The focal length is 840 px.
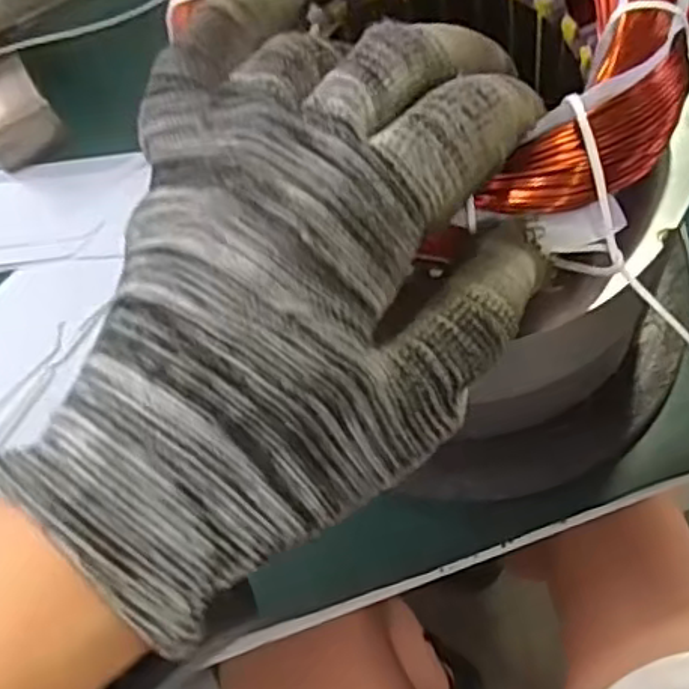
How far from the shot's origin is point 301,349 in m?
0.172

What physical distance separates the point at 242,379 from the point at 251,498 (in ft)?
0.079

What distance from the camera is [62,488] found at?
0.564ft

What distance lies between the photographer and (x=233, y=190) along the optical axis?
0.597 feet

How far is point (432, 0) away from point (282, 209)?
142mm

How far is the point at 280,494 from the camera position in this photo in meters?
0.174

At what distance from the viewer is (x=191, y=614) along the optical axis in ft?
0.580

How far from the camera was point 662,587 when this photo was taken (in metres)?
0.533

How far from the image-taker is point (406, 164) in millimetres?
175

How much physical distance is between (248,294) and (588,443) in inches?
8.60

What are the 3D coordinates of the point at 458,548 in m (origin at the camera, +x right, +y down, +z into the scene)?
(0.049, 0.087, 0.347)

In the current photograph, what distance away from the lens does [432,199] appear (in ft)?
0.582

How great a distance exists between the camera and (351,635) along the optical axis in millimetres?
563

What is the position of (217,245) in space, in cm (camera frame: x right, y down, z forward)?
(-2.4, -1.9, 17.9)

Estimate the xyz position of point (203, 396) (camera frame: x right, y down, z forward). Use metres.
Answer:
(-0.026, 0.011, 0.172)
